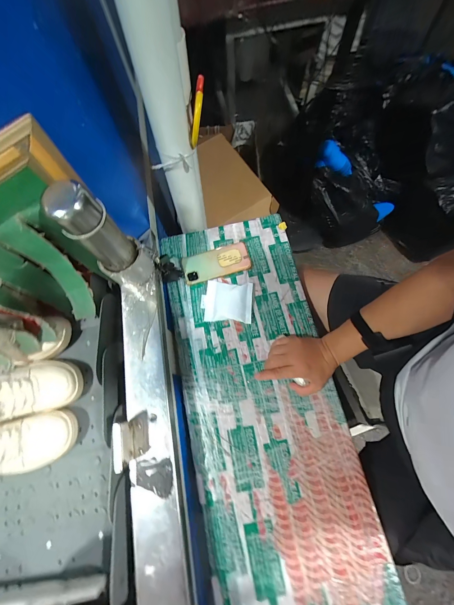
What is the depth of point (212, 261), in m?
0.616
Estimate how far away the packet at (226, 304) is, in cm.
59.0
